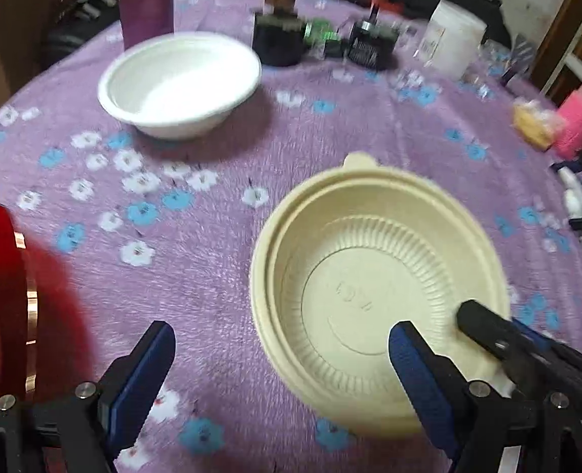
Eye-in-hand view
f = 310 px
Checking: how far is the point at (x=493, y=274) from my camera right now, in centimeters? Roughly is fine. Leave out the unit.
15
Estimate the camera's range to the point at (x=214, y=172). Measure in centimeters. Roughly is fine. Leave out the unit.
22
If you measured straight from the point at (x=80, y=239) to the point at (x=384, y=421) with a ruler, what would you get, in centimeters? Roughly is fine. Leave out the unit.
20
If I'm looking through this camera, how far away is the point at (x=80, y=239), in centimeters? Roughly is fine. Leave out the unit.
17
What depth would a depth sensor at the camera report for the point at (x=56, y=312), in centimeters? Roughly is fine. Leave out the unit.
14
Let me know the depth of the point at (x=384, y=421). Measure in centimeters. Roughly is fine. Leave out the unit.
11
How much distance lies between the point at (x=75, y=424) and the point at (x=56, y=312), point to point, in centimeters? Roughly is fine. Leave out the unit.
13
What's the depth of the point at (x=75, y=424) in this frame, in centimeters? Roughly is fine. Leave out the unit.
5
